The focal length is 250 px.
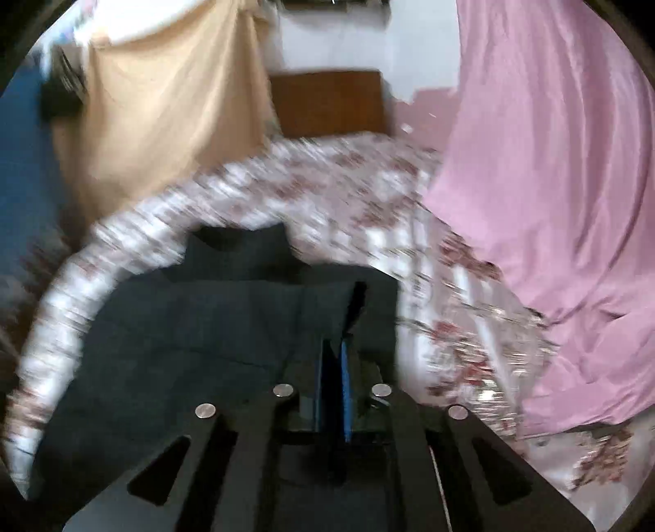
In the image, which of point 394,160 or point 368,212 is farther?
point 394,160

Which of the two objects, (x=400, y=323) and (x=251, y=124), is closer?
(x=400, y=323)

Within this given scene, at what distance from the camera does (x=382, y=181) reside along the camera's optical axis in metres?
0.732

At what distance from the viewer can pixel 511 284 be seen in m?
0.361

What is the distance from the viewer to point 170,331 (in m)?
0.228

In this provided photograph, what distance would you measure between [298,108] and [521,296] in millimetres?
1488

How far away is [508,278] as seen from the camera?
37.2 centimetres

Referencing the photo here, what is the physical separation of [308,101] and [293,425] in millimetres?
1624

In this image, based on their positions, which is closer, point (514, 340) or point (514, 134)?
point (514, 340)

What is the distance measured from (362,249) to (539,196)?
1.426ft

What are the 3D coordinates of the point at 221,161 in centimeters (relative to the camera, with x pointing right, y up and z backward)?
(-54.3, 58.3, -109.3)

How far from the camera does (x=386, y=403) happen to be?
0.070 meters

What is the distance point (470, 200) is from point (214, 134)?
1.138 metres

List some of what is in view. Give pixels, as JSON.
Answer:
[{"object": "garment", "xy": [213, 326]}]

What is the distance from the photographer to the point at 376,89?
1.266 meters

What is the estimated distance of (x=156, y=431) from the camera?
164 mm

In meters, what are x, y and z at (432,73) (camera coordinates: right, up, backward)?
(0.501, 0.992, -0.850)

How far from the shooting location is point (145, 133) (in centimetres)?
82.5
